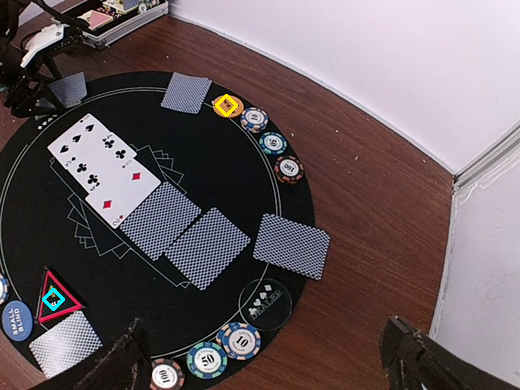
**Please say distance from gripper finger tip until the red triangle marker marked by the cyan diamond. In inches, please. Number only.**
11.1

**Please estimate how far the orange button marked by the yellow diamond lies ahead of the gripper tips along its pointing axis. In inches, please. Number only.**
14.6

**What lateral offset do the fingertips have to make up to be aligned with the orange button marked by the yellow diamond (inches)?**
left 2.4

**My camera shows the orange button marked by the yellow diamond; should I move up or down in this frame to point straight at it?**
up

